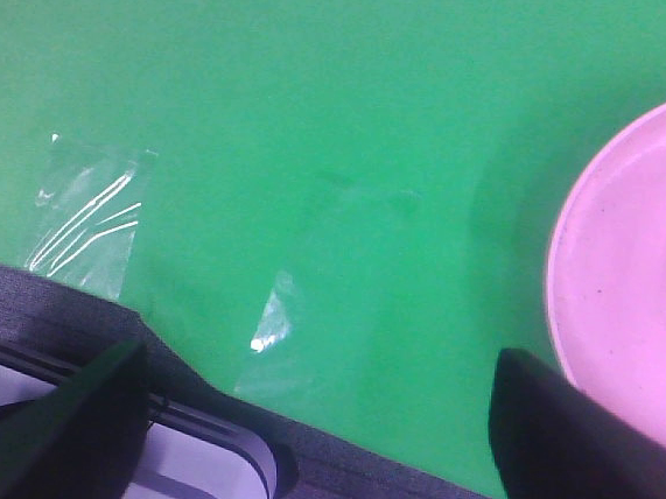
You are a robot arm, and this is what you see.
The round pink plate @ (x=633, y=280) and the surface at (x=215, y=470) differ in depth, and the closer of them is the round pink plate @ (x=633, y=280).
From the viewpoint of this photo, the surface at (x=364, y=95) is 30cm away.
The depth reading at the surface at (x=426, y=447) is 29cm.
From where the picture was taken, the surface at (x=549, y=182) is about 29cm away.
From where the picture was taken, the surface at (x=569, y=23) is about 30cm away.
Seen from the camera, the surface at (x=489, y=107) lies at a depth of 30cm.
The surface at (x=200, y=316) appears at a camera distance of 29cm.
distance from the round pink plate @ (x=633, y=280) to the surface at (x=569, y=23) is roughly 13cm
